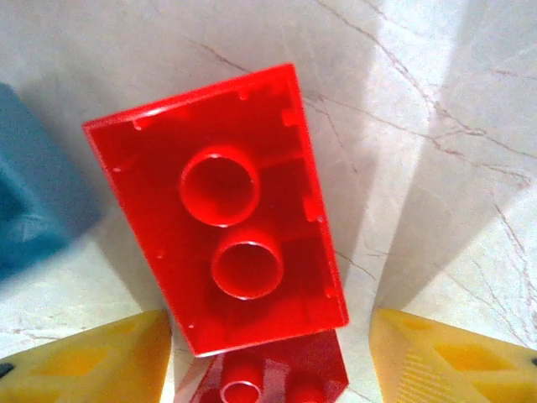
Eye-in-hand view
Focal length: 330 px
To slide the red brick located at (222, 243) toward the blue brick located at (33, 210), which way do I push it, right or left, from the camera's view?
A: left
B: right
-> A
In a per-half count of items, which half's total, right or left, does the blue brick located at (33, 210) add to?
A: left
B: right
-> A
